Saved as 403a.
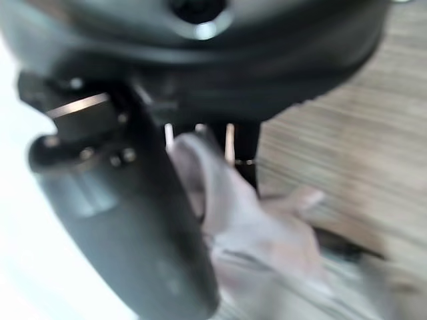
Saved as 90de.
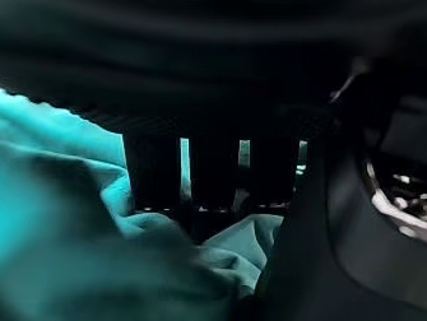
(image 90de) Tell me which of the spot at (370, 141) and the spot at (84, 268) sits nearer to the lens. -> The spot at (370, 141)
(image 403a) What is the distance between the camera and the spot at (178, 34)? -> 4.4cm
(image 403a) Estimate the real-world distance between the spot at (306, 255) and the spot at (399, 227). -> 59.8cm
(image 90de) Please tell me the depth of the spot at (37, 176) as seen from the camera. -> 9.2cm
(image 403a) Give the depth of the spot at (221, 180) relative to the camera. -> 9.8cm
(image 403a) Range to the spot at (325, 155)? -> 62.9cm
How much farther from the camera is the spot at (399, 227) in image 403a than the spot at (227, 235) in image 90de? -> 40.0cm
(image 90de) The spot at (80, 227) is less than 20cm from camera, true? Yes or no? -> Yes
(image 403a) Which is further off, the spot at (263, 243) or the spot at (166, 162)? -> The spot at (263, 243)
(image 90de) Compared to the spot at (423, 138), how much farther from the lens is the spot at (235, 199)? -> 5.8cm
